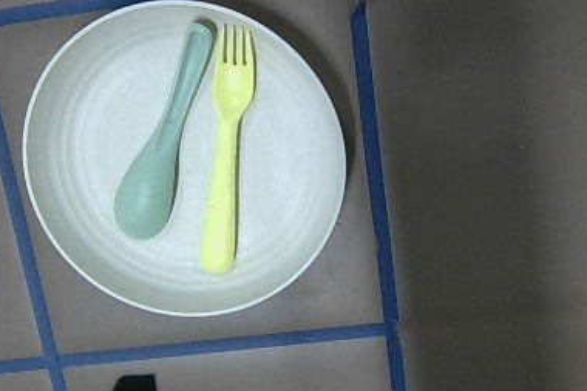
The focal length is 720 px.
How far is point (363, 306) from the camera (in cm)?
50.7
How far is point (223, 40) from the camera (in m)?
0.44
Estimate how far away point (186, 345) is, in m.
0.52
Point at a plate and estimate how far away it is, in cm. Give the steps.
Pixel: (101, 91)
Opposite edges: (68, 43), (298, 274)
Apparent size = sqrt((298 - 68)**2 + (274 - 43)**2) = 326 px
Real size ~ 20.5 cm
Distance from the camera = focal length * real size / apparent size = 720 * 20.5 / 326 = 45.3 cm
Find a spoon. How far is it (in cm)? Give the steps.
Pixel: (145, 195)
Opposite edges: (132, 235), (203, 24)
Apparent size = sqrt((203 - 132)**2 + (235 - 24)**2) = 223 px
Real size ~ 14.9 cm
Distance from the camera = focal length * real size / apparent size = 720 * 14.9 / 223 = 48.1 cm
